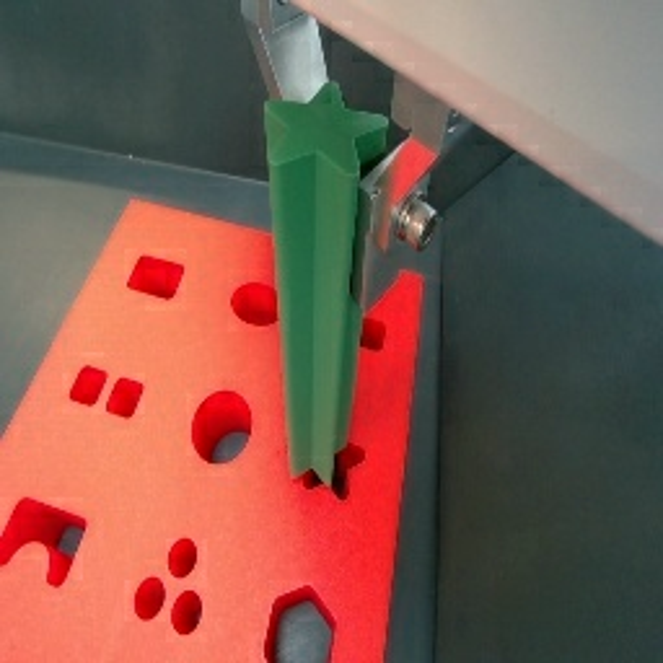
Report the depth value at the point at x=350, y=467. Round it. 24 cm
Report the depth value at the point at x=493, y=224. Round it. 33 cm
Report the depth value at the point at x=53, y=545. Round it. 25 cm
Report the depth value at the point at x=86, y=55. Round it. 36 cm
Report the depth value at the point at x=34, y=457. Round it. 23 cm
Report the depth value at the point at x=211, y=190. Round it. 39 cm
